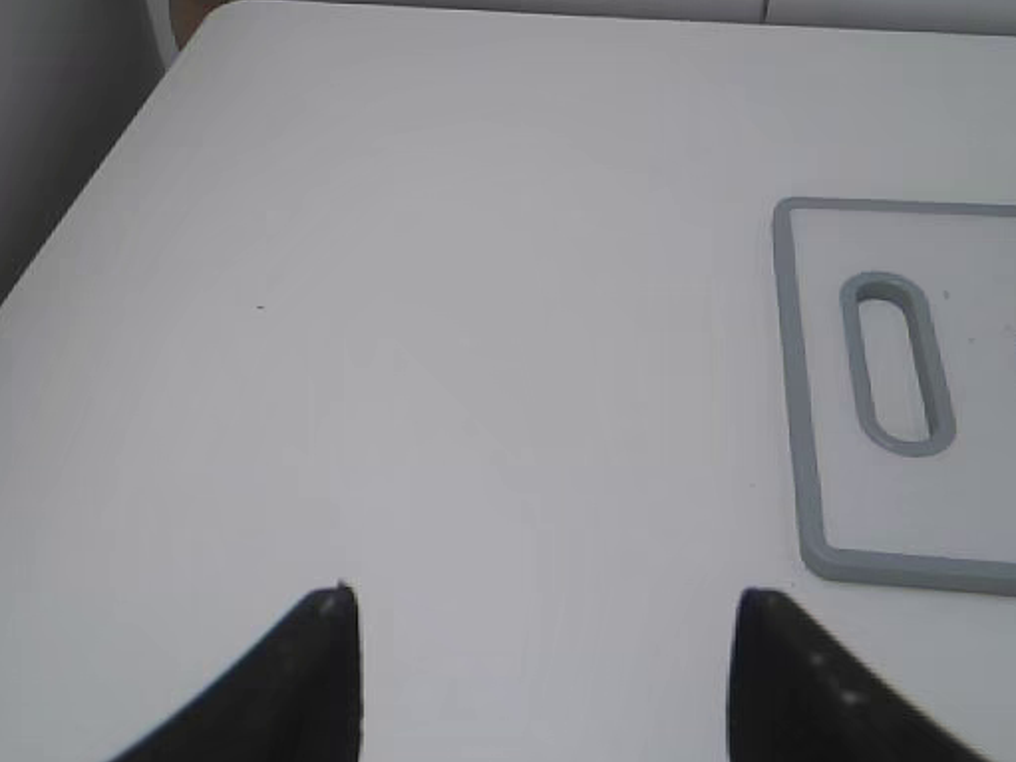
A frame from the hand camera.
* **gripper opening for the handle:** 0.04 meters.
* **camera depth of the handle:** 0.48 meters.
